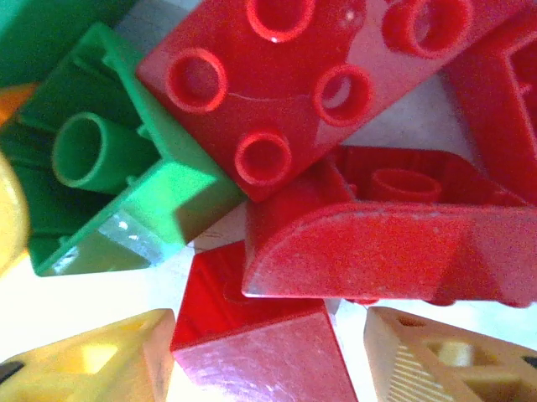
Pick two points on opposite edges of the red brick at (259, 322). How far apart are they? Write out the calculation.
Real span ≈ 3.3 cm
Opposite edges: (178, 322), (331, 322)
Span in pixels = 331 − 178 = 153 px
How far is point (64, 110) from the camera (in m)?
0.063
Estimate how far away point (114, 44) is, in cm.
5.5
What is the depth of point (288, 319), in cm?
6.3
